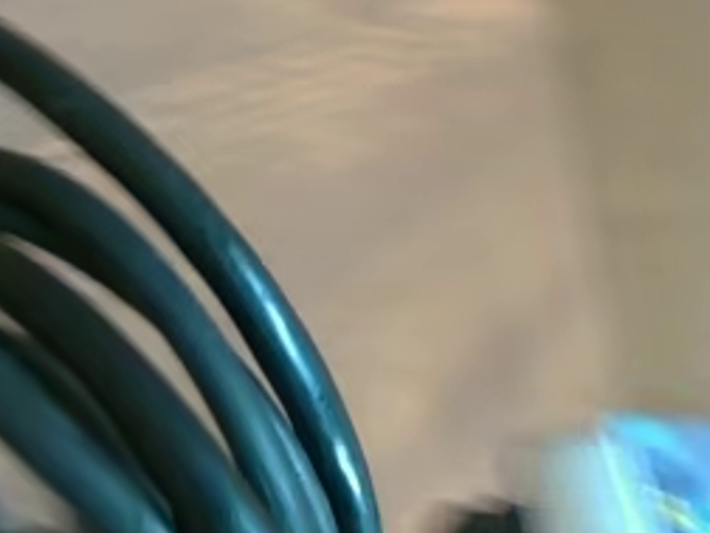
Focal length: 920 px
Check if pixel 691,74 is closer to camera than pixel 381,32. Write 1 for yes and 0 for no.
0
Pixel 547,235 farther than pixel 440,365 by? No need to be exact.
15 centimeters
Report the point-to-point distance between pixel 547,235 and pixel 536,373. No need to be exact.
12 centimeters
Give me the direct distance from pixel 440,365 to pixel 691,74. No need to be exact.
35 centimeters
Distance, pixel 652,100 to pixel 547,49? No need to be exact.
10 centimeters
